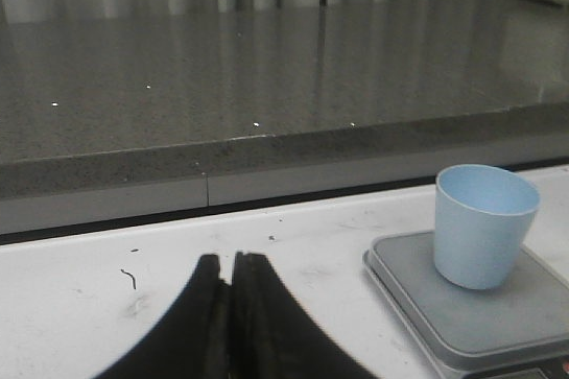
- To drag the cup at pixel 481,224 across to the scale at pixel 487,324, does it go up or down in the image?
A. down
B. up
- A.
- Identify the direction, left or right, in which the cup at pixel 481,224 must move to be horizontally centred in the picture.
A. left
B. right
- A.
